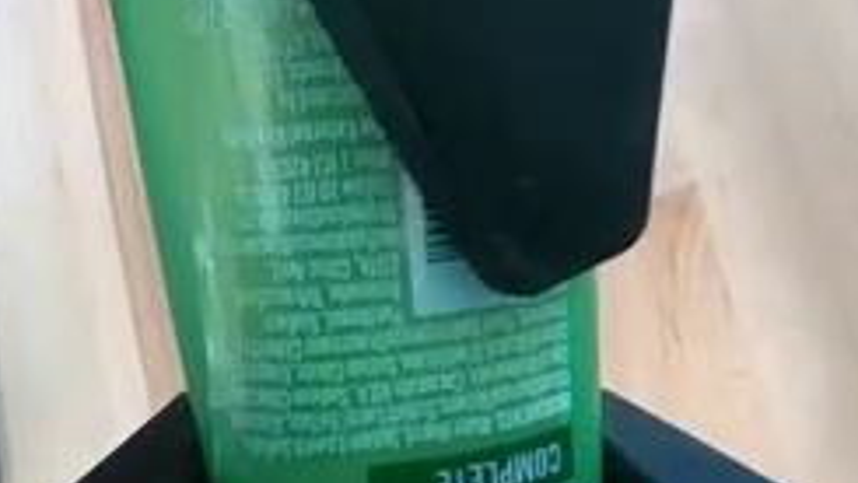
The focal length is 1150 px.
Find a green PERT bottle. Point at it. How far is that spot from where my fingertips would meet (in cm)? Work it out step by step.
Where the fingertips would meet: pixel (424, 464), depth ≈ 10.9 cm
Green PERT bottle: pixel (397, 400), depth ≈ 8.0 cm
Forward = object depth - fingertip depth = 8.0 - 10.9 = -2.9 cm
Right of the fingertips ≈ -0.5 cm
Down from the fingertips ≈ -0.9 cm
Distance = √(forward² + right² + down²) = √((-2.9)² + (-0.5)² + (-0.9)²) = 3.1 cm
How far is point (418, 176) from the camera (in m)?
0.077
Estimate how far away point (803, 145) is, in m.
0.241
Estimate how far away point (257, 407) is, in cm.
8.2
